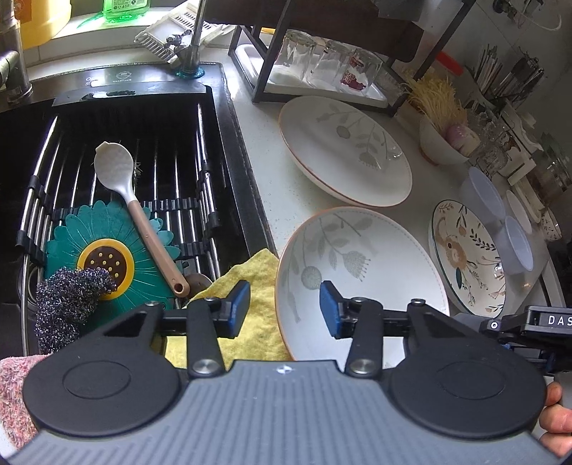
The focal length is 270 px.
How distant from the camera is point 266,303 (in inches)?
8.14

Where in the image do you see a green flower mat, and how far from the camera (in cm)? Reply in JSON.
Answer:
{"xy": [107, 258], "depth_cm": 24.7}

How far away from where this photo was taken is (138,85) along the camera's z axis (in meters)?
0.292

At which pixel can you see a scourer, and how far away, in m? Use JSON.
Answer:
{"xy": [68, 297], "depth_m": 0.181}

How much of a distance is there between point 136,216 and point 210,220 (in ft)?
0.313

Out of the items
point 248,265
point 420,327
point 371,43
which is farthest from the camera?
point 371,43

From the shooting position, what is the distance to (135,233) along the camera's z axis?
0.271 meters

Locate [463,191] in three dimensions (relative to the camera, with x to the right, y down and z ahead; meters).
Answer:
(0.319, -0.060, 0.402)

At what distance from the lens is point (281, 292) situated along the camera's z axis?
0.609 feet

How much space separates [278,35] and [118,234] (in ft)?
0.959

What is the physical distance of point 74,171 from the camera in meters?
0.280

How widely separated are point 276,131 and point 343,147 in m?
0.092

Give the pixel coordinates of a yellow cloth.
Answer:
(250, 316)

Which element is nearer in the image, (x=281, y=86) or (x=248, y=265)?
(x=248, y=265)

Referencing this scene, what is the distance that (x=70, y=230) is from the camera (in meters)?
0.241

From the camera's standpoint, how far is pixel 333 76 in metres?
0.421

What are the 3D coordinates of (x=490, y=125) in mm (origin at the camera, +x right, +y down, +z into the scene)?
(453, -220, 431)

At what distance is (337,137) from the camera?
34.7 centimetres

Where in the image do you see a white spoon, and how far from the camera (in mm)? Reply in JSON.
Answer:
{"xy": [118, 172], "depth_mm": 274}

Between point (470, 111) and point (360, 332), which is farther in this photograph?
point (470, 111)

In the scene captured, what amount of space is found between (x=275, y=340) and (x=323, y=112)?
0.967ft
